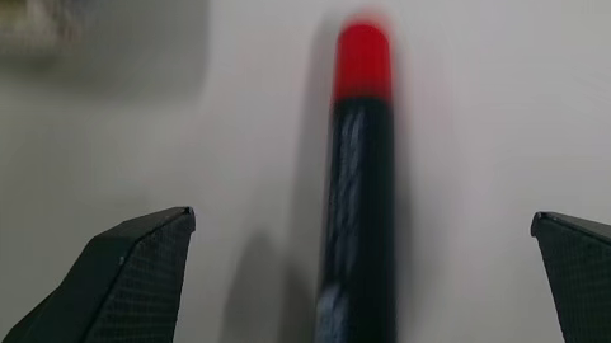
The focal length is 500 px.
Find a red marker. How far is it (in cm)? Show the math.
Location: (357, 259)
Edge pixels: (322, 261), (395, 261)
Size in the image = 395 − 322 = 73 px
True size ≈ 1.8 cm
Distance = focal length × true size / size in the image = 500 × 1.8 / 73 = 12.3 cm
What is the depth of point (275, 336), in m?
0.12
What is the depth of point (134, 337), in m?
0.07
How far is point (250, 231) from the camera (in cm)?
13.4
